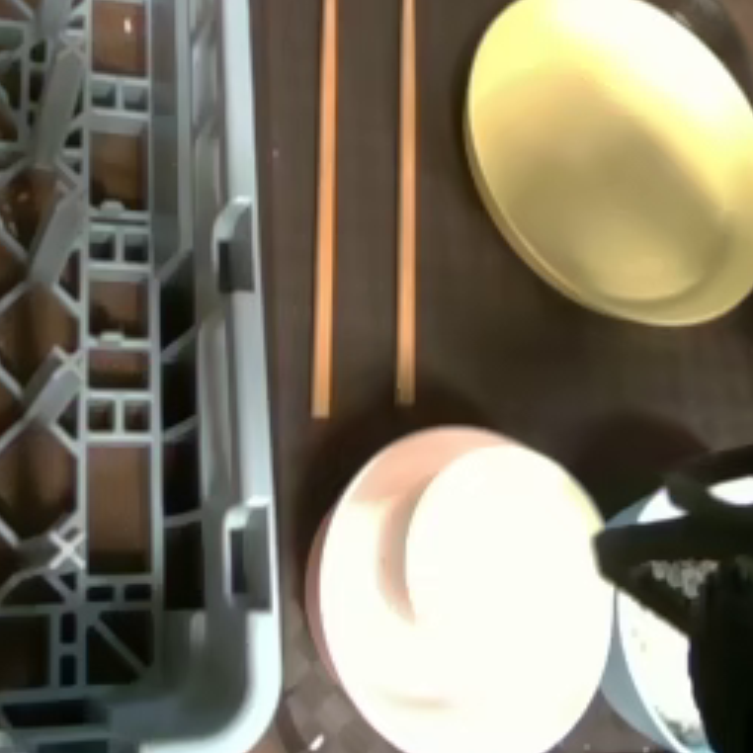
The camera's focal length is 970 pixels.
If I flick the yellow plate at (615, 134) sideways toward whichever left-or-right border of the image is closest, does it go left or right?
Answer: Right
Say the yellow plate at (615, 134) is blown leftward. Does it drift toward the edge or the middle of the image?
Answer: The middle
